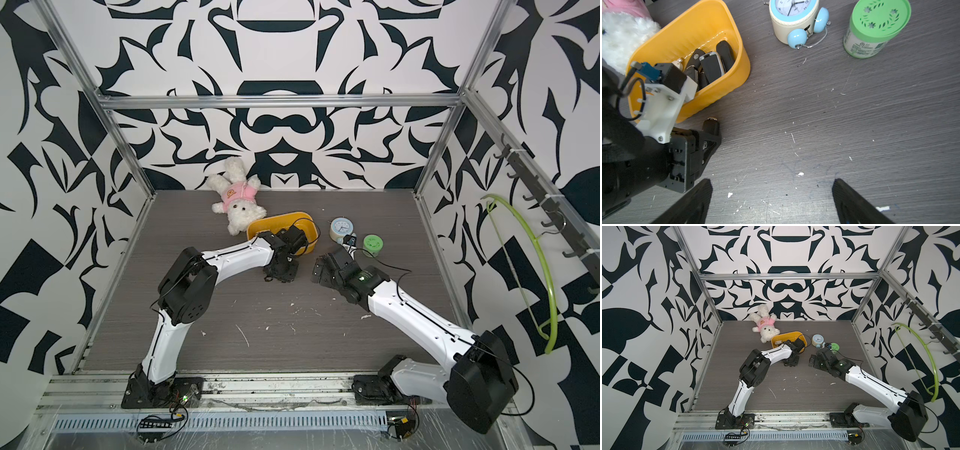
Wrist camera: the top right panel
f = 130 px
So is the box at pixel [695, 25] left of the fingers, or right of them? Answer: Left.
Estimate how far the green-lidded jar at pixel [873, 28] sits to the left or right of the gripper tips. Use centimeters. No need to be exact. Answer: 13 centimeters right.
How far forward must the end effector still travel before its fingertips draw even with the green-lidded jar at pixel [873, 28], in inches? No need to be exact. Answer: 5 inches.
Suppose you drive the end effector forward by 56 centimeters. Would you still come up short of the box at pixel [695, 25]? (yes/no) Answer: No.
